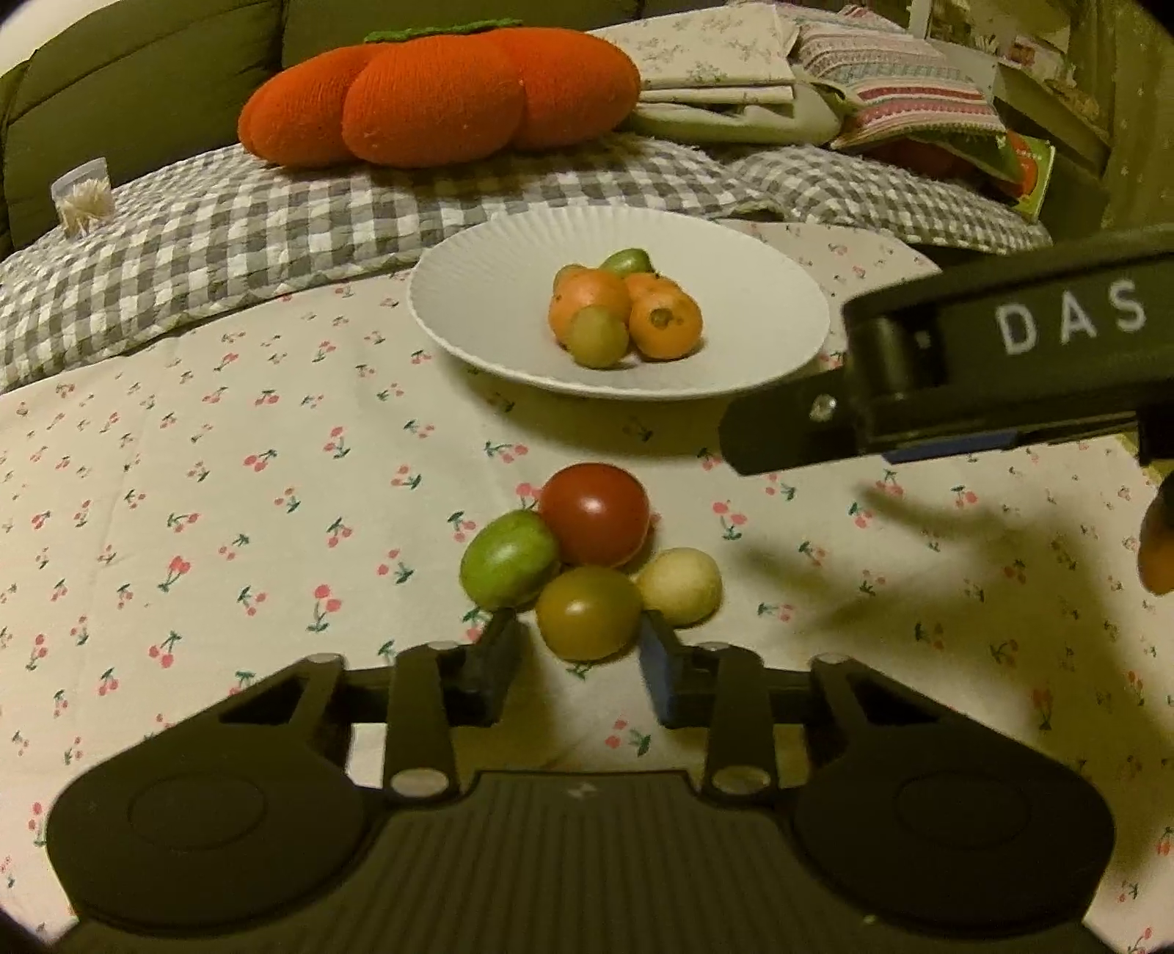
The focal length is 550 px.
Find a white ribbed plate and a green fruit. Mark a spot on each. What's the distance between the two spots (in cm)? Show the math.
White ribbed plate: at (478, 293), depth ≈ 26.7 cm
Green fruit: at (511, 558), depth ≈ 16.1 cm
Offset in the image plane ≈ 12.7 cm
Depth offset = 26.7 - 16.1 = 10.6 cm
Distance = sqrt(offset in the image plane^2 + depth offset^2) = sqrt(12.7^2 + 10.6^2) = 16.5 cm
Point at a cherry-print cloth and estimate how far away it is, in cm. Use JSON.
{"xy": [238, 498], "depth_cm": 20.1}
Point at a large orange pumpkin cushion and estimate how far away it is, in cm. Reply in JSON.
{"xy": [442, 97], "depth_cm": 28.1}
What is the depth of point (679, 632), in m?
0.168
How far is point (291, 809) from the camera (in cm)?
5.0
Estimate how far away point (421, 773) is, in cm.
6.3
